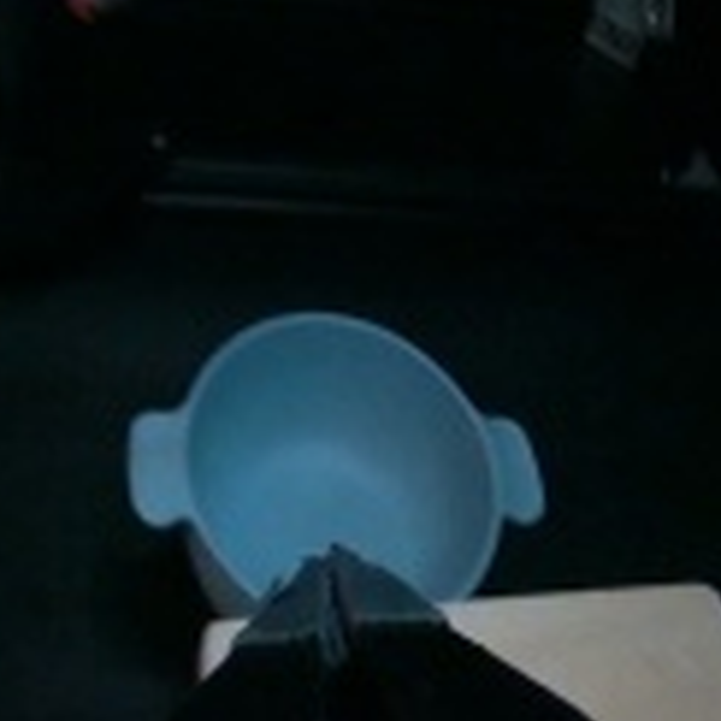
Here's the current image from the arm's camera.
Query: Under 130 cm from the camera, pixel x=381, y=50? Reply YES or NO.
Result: YES
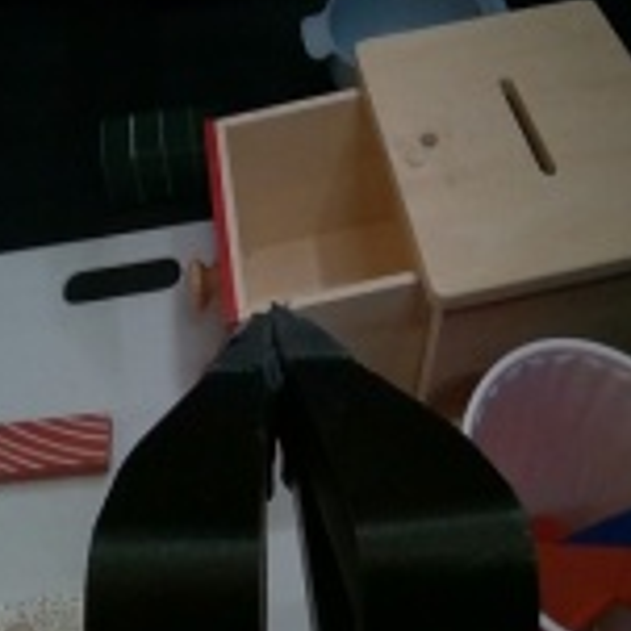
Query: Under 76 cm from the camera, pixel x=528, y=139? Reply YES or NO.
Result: YES
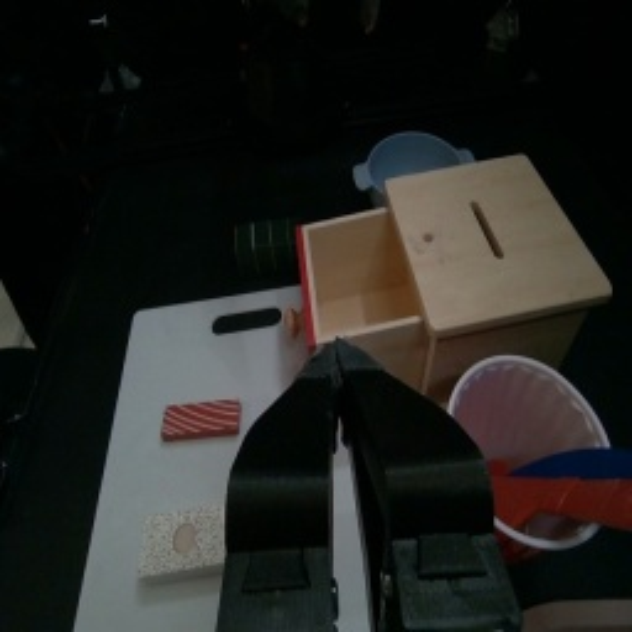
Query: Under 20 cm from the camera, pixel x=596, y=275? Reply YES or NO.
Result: NO
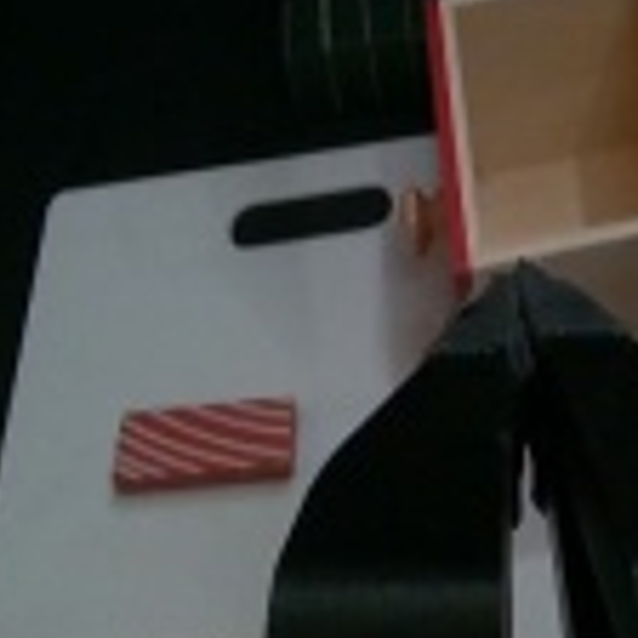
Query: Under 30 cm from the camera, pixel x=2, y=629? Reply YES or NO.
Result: NO
